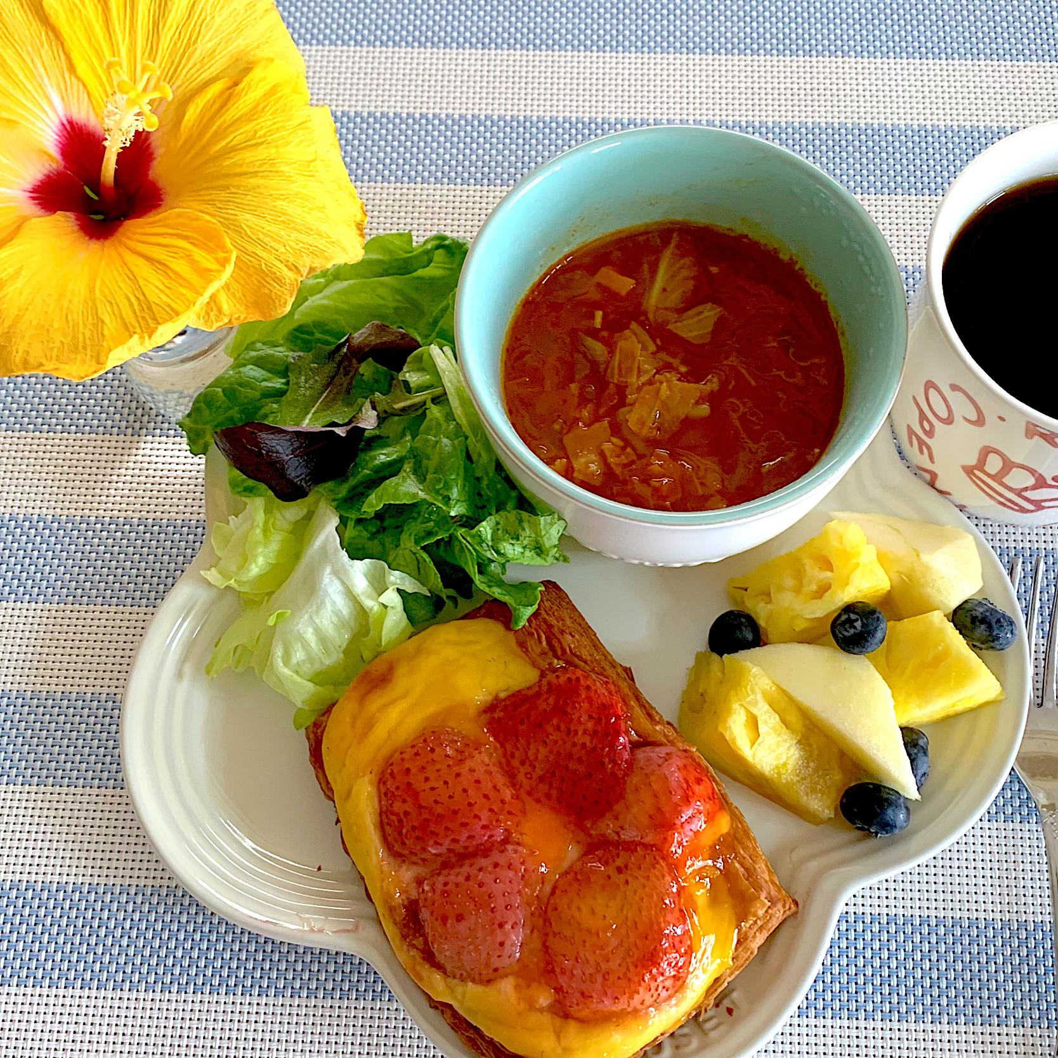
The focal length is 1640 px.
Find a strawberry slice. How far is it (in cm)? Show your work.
Location: (616, 931)
Endpoints: (605, 1016), (626, 842)
Apparent span = sqrt((626 - 605)^2 + (1016 - 842)^2) = 175 px
Real span: about 4.6 cm
Distance from the camera = focal length * real span / apparent span = 1640 * 4.6 / 175 = 43.1 cm
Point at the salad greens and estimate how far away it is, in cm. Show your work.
Location: (383, 500)
Endpoints: (328, 703), (387, 237)
Apparent span = sqrt((387 - 328)^2 + (703 - 237)^2) = 470 px
Real span: about 13.6 cm
Distance from the camera = focal length * real span / apparent span = 1640 * 13.6 / 470 = 47.5 cm
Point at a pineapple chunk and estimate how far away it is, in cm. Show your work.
Location: (762, 737)
Endpoints: (692, 674), (836, 803)
Apparent span = sqrt((836 - 692)^2 + (803 - 674)^2) = 193 px
Real span: about 5.4 cm
Distance from the camera = focal length * real span / apparent span = 1640 * 5.4 / 193 = 45.9 cm
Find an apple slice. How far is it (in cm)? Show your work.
Location: (843, 705)
Endpoints: (776, 643), (917, 791)
Apparent span = sqrt((917 - 776)^2 + (791 - 643)^2) = 204 px
Real span: about 5.7 cm
Distance from the camera = focal length * real span / apparent span = 1640 * 5.7 / 204 = 45.8 cm
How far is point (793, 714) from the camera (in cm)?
46.0
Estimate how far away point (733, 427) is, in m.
0.43
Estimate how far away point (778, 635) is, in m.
0.47
